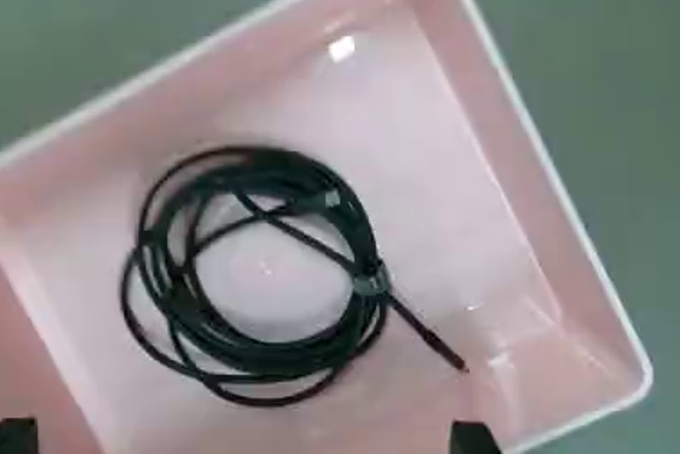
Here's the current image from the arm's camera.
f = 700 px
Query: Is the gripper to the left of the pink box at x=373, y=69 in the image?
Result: yes
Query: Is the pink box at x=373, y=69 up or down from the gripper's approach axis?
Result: up
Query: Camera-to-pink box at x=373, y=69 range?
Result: 16.3 in
